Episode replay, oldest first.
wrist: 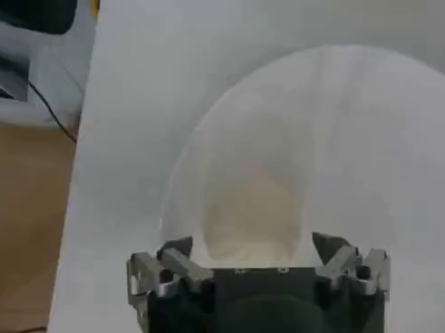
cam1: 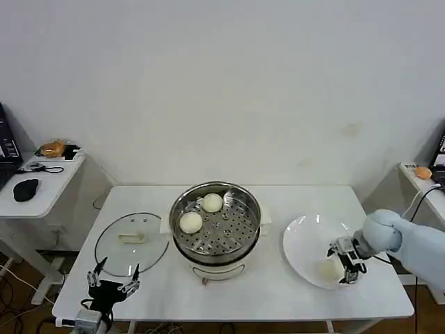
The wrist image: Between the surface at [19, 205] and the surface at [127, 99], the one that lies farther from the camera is the surface at [19, 205].
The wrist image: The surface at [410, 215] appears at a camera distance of 26.0 cm.
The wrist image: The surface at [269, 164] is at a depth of 25.2 cm.
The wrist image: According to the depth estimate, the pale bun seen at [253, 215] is 25.1 cm from the camera.
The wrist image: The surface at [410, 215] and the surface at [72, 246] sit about 29.3 cm from each other.
